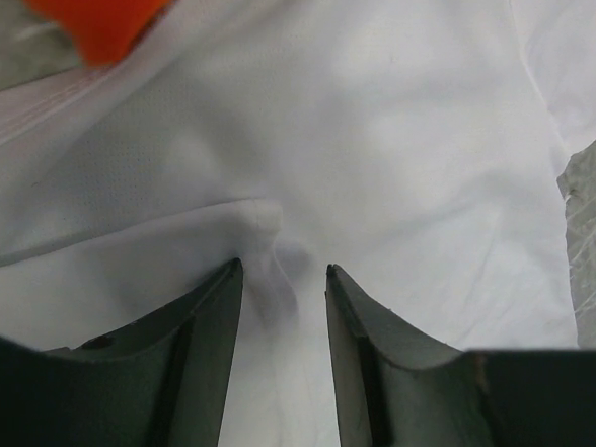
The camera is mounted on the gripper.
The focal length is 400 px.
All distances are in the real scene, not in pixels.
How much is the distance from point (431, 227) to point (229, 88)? 0.132 m
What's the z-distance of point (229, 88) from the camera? 0.123 m
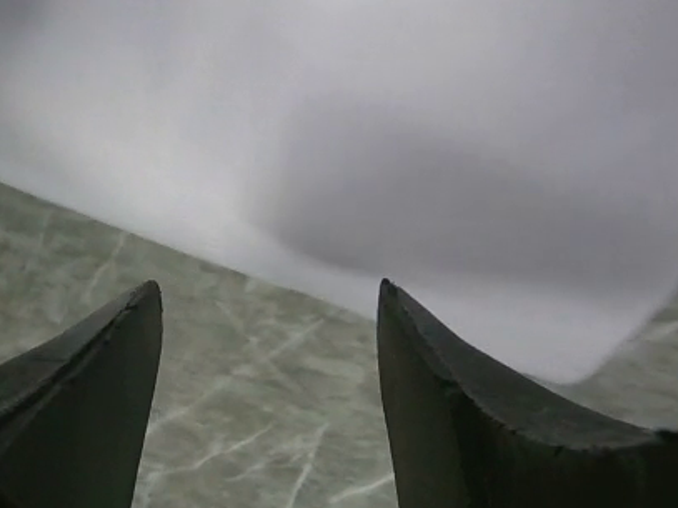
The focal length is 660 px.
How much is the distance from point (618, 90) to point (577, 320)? 0.066 m
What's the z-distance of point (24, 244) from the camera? 0.272 m
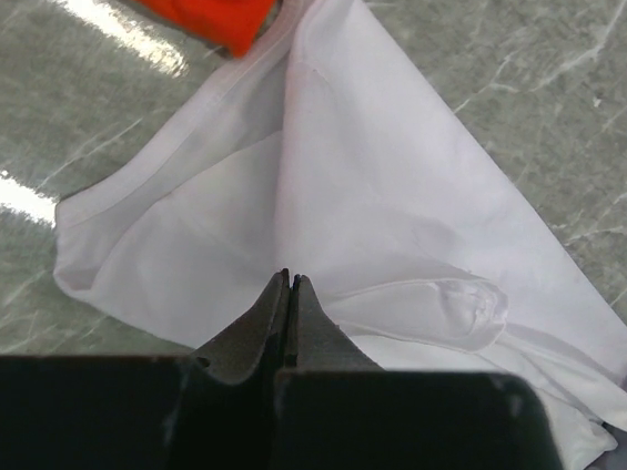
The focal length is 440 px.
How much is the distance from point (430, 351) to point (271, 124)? 0.224 m
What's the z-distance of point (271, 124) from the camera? 0.264 m
